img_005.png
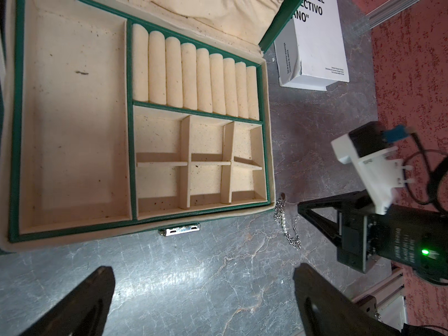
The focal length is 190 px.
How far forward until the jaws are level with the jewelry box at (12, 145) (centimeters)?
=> Roughly 4.0 centimeters
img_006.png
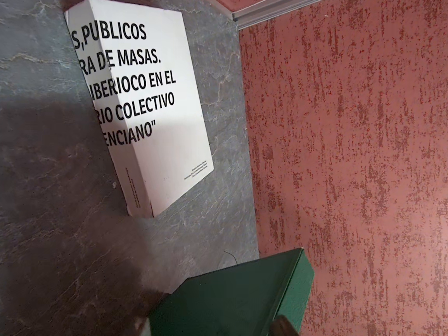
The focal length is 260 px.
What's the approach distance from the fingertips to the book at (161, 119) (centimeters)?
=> Roughly 26.3 centimeters
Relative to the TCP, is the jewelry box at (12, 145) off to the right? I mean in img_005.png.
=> No
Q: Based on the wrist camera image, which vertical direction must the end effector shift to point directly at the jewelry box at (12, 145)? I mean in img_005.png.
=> Up
